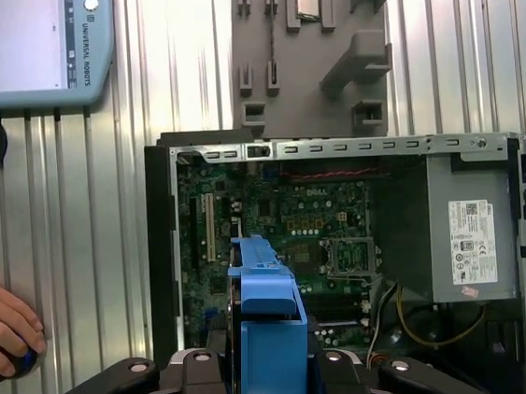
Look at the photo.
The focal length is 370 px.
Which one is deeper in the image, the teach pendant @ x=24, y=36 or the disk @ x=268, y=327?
The teach pendant.
